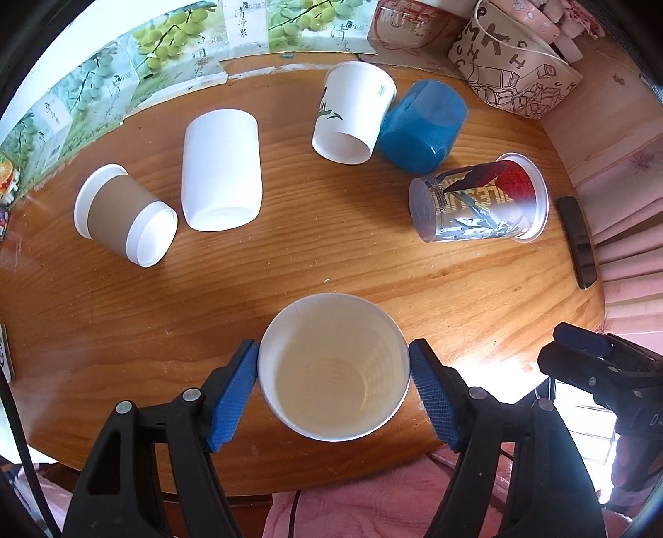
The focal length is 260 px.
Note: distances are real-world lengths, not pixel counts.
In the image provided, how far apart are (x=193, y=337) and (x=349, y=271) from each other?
0.141m

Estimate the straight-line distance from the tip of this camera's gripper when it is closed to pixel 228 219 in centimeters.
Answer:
11.9

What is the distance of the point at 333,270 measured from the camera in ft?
0.678

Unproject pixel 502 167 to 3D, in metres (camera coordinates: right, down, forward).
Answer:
(0.146, -0.094, 0.168)

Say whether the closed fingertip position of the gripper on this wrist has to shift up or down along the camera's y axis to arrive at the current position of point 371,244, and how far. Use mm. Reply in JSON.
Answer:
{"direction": "up", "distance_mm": 62}

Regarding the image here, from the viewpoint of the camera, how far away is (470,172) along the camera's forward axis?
0.562 ft

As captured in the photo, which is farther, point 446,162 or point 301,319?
point 446,162

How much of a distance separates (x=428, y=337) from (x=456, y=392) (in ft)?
0.460

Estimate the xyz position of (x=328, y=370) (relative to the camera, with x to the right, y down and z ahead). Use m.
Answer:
(-0.002, 0.043, 0.113)

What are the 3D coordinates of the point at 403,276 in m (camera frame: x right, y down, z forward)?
(0.062, 0.000, 0.214)

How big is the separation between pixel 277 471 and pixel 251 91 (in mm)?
394

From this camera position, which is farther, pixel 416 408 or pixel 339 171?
pixel 339 171

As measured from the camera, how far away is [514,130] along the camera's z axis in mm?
285

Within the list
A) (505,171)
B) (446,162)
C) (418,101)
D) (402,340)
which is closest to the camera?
(402,340)

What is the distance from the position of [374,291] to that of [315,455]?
151mm

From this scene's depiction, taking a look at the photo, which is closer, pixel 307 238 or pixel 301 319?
pixel 301 319

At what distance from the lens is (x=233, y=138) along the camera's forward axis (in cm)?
16.1

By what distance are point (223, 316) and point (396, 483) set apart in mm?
224

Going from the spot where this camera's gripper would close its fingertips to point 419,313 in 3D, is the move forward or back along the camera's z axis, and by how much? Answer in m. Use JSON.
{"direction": "forward", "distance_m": 0.080}

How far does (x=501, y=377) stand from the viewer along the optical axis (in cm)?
21.2

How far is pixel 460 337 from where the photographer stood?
0.212 metres

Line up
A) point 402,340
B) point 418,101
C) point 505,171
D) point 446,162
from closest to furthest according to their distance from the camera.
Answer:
point 402,340 → point 505,171 → point 418,101 → point 446,162

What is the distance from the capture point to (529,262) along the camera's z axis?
0.240 m

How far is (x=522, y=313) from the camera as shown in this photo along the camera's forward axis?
0.227 metres

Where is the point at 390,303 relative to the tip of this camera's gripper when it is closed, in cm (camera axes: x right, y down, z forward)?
(4.9, -1.2, 7.8)

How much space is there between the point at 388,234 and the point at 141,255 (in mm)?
206

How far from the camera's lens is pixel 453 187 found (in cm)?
16.8
